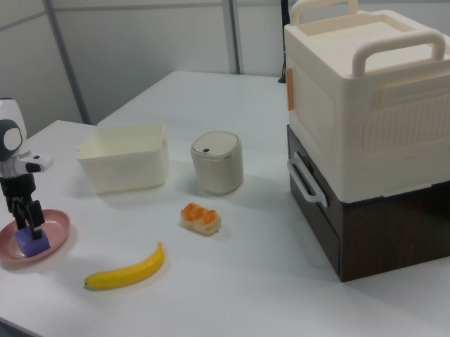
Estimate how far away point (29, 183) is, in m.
1.033
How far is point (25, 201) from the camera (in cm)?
103.3
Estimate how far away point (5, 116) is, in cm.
94.3
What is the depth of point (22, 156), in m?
1.000
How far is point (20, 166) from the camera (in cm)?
99.5
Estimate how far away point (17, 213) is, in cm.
110.5
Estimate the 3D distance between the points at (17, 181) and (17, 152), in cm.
7.3
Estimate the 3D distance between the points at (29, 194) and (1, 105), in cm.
22.2
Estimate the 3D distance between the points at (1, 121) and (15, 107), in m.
0.075
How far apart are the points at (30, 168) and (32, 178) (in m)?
0.054
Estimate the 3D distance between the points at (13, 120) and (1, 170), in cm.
12.5
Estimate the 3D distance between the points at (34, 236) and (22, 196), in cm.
10.5
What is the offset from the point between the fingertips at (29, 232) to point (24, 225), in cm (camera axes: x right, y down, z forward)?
-2.8, -1.4, 3.0
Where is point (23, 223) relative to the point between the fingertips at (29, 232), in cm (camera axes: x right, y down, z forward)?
-2.9, -2.0, 2.7
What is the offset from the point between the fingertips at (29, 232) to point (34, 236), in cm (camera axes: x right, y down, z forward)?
3.1, 0.3, -4.0
